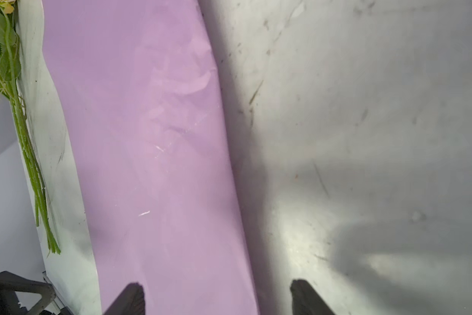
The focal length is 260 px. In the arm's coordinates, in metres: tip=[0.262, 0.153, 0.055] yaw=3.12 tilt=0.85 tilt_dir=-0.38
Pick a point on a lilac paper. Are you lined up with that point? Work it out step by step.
Lilac paper: at (128, 57)
Spot straight below the gripper: (271, 250)
Offset right in the image ≈ -0.107 m
Offset up in the image ≈ 0.090 m
Image right, in the arm's axes = (cos(yaw), sin(yaw)) = (cos(3.12), sin(3.12)) = (-1.000, 0.022)
Image up, in the arm's axes = (-sin(yaw), cos(yaw)) = (-0.022, -1.000)
Move = offset right × image right + offset up × image up = -0.107 × (-1.000, 0.022) + 0.090 × (-0.022, -1.000) = (0.105, -0.092) m
Goal = tip + move = (0.262, 0.153) + (0.105, -0.092) = (0.367, 0.061) m
Distance to move = √(0.105² + (-0.092)²) = 0.140 m
Lined up (within 0.02 m)? 0.140 ≥ 0.02, so no
